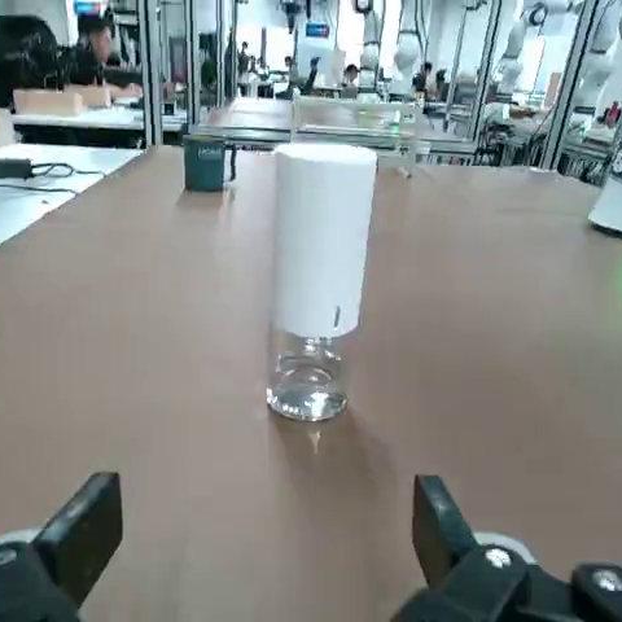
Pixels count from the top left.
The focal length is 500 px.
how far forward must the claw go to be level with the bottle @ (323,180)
About 13.8 centimetres.

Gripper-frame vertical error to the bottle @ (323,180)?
Up: 11.0 centimetres.

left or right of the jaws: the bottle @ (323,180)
Right!

